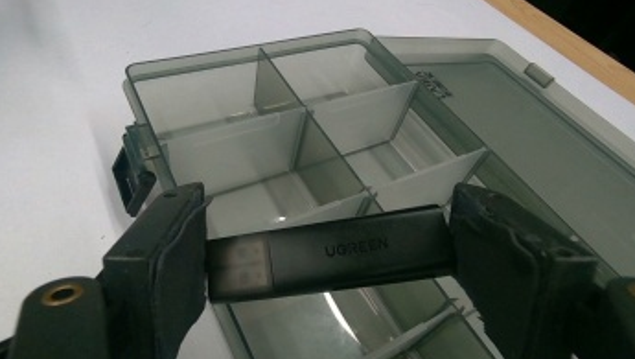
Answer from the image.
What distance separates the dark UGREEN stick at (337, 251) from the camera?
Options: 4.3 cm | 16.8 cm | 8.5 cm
8.5 cm
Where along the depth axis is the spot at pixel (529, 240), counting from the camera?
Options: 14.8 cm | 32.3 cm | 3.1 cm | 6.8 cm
6.8 cm
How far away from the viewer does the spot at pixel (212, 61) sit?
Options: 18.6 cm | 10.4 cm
18.6 cm
